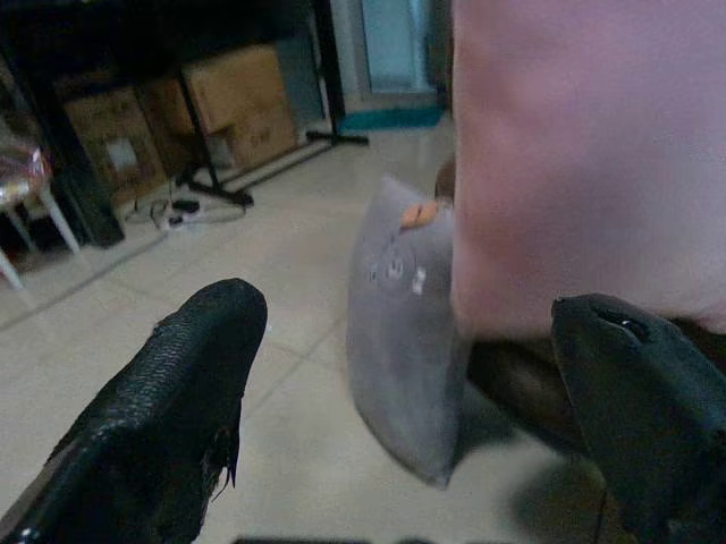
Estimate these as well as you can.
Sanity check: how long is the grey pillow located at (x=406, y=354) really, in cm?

40.0 cm

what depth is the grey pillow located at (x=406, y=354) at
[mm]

592 mm

